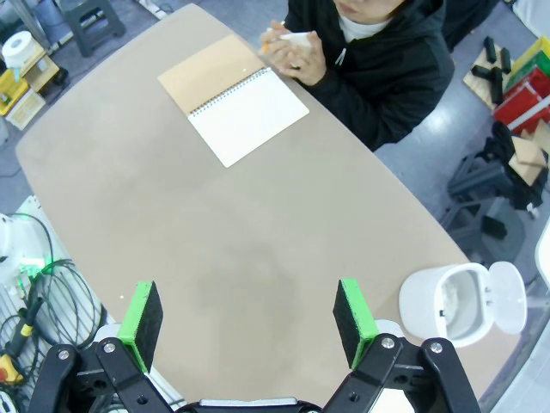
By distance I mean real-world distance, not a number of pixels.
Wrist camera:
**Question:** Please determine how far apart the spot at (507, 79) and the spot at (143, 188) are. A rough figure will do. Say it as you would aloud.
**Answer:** Two thousand five hundred seventeen millimetres

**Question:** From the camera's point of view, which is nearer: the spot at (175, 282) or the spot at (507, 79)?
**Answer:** The spot at (175, 282)

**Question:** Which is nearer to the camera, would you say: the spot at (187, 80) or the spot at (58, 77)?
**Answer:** The spot at (187, 80)

